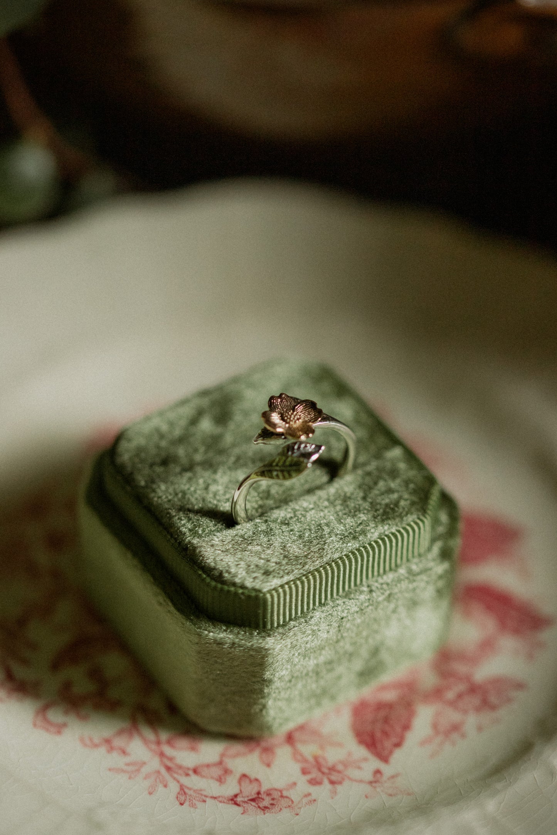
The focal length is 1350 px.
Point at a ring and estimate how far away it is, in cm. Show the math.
Pixel: (295, 451)
Edge pixels: (231, 508), (323, 413)
Size in the image = √((323 - 231)² + (508 - 413)²) = 132 px
True size ≈ 2.0 cm
Depth = focal length · true size / size in the image = 1350 · 2.0 / 132 = 20.5 cm
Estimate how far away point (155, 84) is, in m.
0.296
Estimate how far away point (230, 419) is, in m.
0.226
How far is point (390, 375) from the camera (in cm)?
28.3
